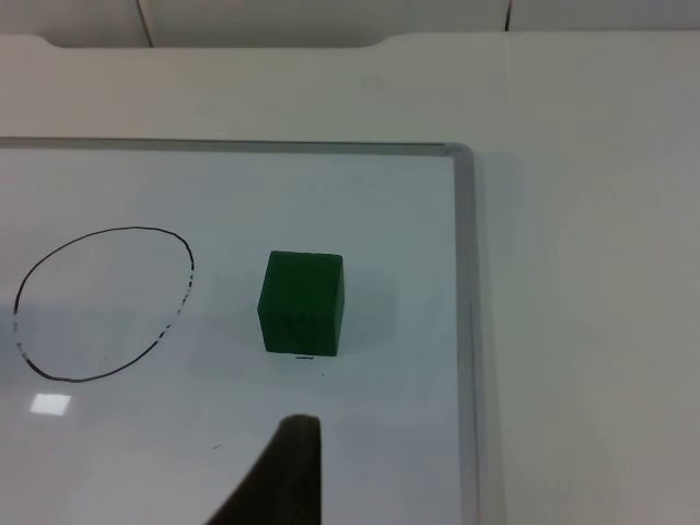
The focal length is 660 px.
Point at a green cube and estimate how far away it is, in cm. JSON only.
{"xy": [302, 302], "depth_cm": 41.2}
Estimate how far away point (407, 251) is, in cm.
50.4
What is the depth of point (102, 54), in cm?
71.5
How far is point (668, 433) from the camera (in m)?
0.401
